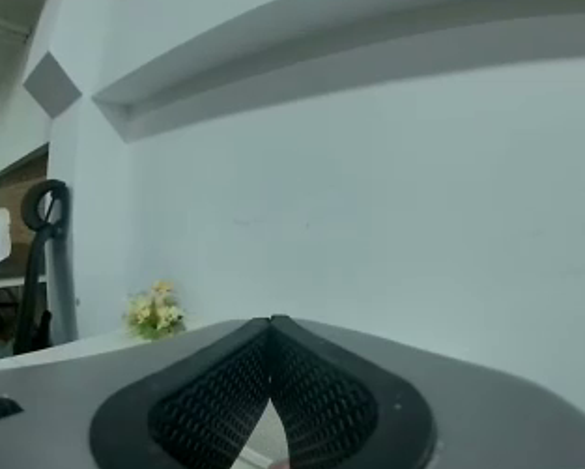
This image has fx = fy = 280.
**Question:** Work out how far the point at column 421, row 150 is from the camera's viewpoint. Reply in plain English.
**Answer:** About 48 cm.

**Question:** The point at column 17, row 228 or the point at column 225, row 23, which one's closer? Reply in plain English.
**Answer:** I'd say the point at column 225, row 23.

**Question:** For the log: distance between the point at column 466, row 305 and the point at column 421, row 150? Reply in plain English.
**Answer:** They're about 29 cm apart.

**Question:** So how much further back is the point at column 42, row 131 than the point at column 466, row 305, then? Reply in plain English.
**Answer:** It's 71 cm farther away.

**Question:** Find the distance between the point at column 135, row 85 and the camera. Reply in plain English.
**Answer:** It's roughly 72 cm from the lens.

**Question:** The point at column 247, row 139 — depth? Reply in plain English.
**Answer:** The point at column 247, row 139 sits about 65 cm away.

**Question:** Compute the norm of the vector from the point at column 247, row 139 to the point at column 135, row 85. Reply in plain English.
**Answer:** About 45 cm, straight-line.

